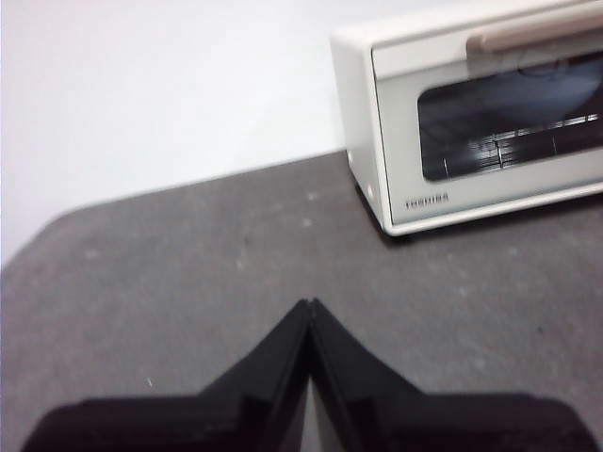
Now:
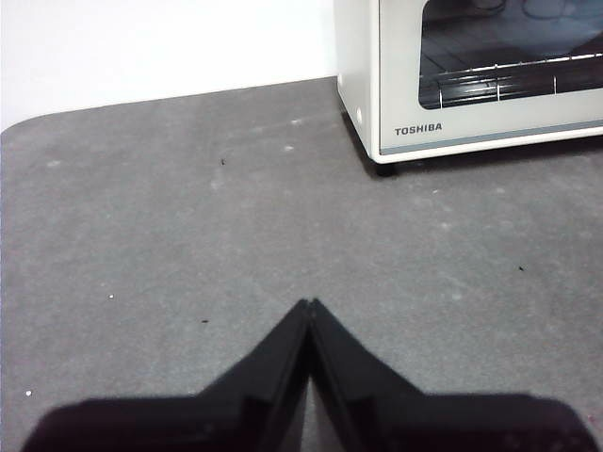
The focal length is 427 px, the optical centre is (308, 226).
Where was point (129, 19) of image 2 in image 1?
[157, 118]
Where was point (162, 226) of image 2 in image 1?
[193, 309]
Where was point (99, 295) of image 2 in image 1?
[138, 383]
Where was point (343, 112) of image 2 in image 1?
[355, 185]
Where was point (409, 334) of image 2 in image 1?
hidden
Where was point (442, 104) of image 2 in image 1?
[446, 176]
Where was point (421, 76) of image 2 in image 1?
[423, 151]
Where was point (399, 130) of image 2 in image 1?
[408, 203]
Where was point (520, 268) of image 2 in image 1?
[539, 330]
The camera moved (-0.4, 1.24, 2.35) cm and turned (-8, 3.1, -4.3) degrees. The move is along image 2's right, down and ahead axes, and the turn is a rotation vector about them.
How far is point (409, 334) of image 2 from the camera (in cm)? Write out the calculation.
Same point in image 1: hidden, so can't triangulate
Depth by eye ≈ 25.9 cm
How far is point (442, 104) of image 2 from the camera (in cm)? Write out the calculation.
Same point in image 1: (446, 176)
Lens distortion: small
With the camera's turn undone = (446, 176) rotated by (8, -3.1, 4.3) degrees = (430, 125)
Parallax in y = 125 - 104 = 21 px
Pixels from centre = 125 - 226 = -101 px
Depth = (focal length · move down - pixels from centre · move ahead) / parallax = (427 · 1.24 - (-101) · 2.35) / 21 = (529.48 - (-237.35)) / 21 = 766.83 / 21 = 36.5 cm
